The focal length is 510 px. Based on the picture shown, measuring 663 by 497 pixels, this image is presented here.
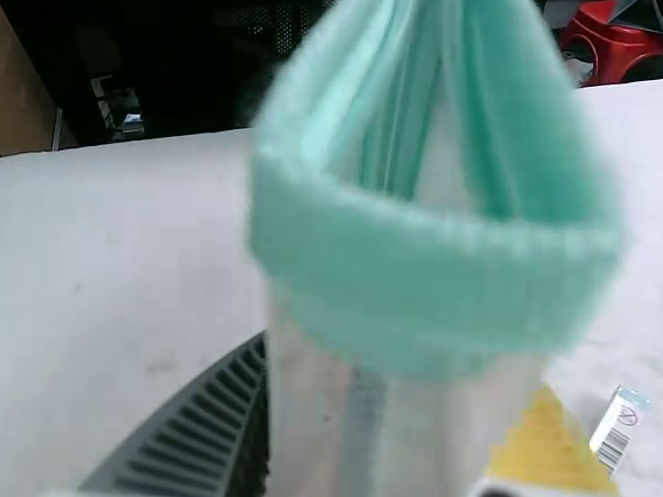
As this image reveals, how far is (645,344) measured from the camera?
28.7cm

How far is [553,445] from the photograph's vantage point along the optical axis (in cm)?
8.8

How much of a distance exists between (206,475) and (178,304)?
0.243 m

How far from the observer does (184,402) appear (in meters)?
0.100

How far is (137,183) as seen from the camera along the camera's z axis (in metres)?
0.409

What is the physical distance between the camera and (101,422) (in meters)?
0.260

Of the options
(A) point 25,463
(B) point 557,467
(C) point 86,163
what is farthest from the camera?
(C) point 86,163

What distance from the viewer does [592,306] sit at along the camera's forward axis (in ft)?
0.974

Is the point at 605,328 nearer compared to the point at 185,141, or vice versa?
the point at 605,328

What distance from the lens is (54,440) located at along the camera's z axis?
25.4 cm

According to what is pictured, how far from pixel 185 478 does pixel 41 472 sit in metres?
0.207

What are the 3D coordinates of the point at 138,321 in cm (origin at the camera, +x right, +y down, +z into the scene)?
(-11.5, 4.3, 30.7)

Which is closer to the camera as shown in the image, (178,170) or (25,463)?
(25,463)

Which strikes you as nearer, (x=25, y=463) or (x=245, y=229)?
(x=25, y=463)

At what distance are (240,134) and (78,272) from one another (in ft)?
0.622

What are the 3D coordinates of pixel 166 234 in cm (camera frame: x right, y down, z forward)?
(-11.6, -1.0, 36.3)

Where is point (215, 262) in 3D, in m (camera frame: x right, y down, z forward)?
(-0.077, 0.009, 0.341)

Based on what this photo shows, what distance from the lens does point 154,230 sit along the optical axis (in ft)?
1.204

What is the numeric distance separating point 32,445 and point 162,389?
0.065 meters

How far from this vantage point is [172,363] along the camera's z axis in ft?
0.932

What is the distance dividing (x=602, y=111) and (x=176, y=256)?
394 mm

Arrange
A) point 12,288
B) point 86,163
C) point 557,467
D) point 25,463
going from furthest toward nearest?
point 86,163, point 12,288, point 25,463, point 557,467

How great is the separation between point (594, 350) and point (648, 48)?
4.488 feet
